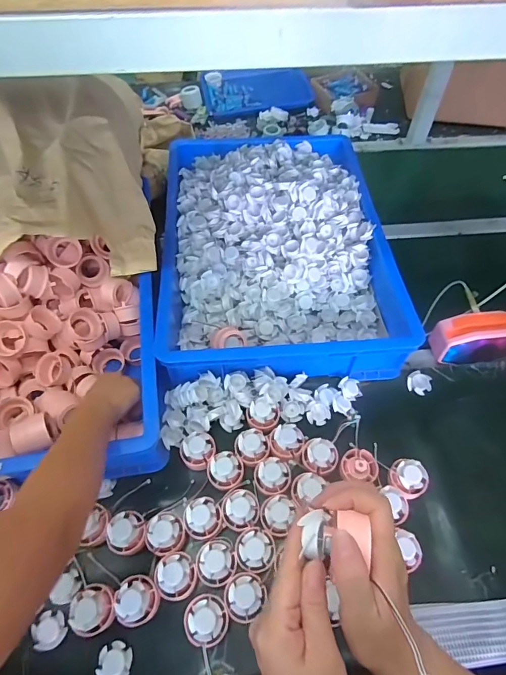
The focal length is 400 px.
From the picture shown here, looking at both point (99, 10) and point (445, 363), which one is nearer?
point (99, 10)

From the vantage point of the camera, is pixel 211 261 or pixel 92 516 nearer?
pixel 92 516

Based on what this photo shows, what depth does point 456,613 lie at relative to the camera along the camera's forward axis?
0.507 meters

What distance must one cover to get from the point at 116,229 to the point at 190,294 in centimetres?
16.3

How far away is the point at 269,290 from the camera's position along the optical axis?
73.2 centimetres

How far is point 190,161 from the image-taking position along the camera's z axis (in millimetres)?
920

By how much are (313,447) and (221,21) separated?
0.517 m

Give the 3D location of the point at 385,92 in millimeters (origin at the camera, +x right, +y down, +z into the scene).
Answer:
(416, -769, 1264)

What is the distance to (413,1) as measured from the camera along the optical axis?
31.0 centimetres

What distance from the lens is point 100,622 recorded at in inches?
19.61

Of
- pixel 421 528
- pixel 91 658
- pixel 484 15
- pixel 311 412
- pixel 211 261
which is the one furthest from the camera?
pixel 211 261

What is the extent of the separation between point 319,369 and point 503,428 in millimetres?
314

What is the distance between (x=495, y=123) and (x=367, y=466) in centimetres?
107.8

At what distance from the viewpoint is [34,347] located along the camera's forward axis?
64.5 cm

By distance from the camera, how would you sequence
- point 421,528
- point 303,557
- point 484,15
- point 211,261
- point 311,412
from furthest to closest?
1. point 211,261
2. point 311,412
3. point 421,528
4. point 484,15
5. point 303,557

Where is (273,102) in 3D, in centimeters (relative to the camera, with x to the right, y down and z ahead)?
(6.2, -71.6, 122.7)

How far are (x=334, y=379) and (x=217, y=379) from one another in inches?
7.81

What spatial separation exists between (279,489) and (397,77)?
1303 mm

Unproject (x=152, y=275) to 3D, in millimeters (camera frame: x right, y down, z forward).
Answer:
(-171, -105, 685)

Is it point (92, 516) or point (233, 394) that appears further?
point (233, 394)

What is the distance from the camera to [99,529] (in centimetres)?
55.5

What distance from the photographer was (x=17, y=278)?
0.622 m

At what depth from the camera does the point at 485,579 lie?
0.535 m
